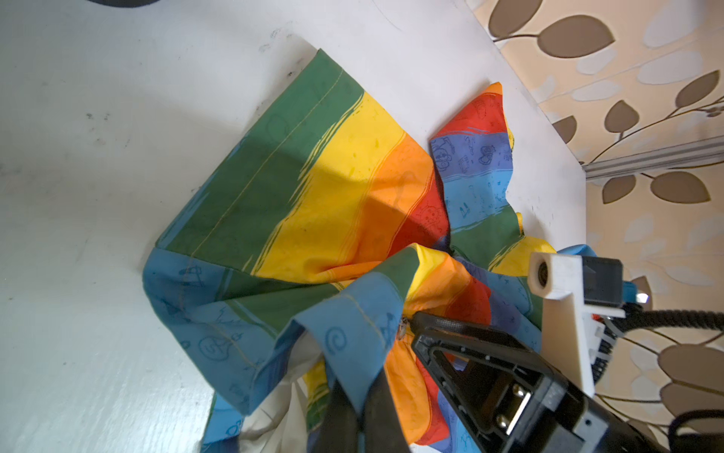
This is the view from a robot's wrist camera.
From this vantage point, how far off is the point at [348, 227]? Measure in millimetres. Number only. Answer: 223
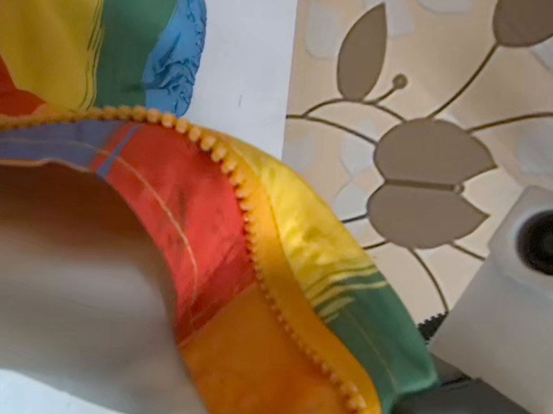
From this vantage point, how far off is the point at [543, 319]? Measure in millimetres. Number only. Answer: 190
